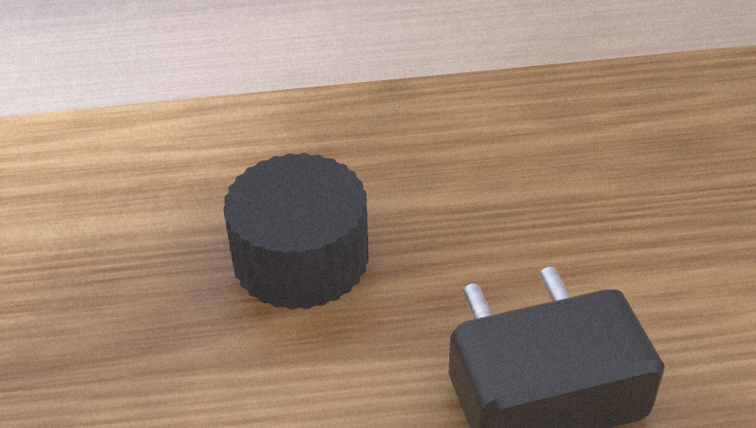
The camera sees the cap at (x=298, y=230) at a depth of 24.8 centimetres.
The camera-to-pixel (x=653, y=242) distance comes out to 27.0 centimetres.
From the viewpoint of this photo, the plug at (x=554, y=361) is 21.8 centimetres away.
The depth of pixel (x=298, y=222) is 24.9 centimetres.
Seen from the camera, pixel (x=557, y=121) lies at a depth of 30.5 centimetres.
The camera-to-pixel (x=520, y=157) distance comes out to 29.4 centimetres.
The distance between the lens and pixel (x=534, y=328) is 22.4 centimetres.
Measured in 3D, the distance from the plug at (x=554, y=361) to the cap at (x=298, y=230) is 6.8 centimetres.
